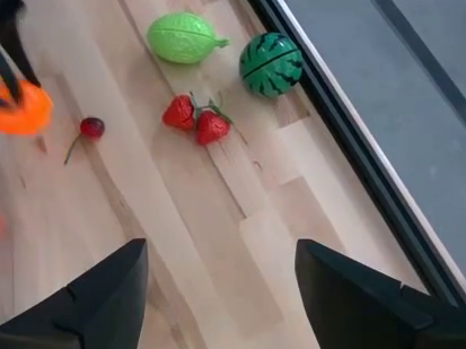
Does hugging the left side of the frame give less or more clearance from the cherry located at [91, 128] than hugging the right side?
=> less
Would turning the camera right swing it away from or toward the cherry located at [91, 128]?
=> away from
